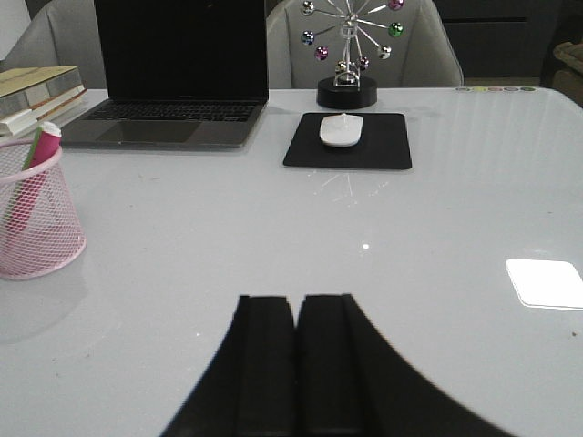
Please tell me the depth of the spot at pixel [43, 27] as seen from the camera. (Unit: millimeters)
1135 millimetres

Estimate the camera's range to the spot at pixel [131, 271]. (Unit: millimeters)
403 millimetres

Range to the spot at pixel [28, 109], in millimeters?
708 millimetres

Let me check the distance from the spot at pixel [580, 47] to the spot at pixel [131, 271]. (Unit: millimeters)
1570 millimetres

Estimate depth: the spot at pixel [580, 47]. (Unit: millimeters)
1419 millimetres

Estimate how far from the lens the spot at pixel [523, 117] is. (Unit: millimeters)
687 millimetres

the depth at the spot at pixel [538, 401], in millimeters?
276 millimetres

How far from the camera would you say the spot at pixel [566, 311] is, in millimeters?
339 millimetres

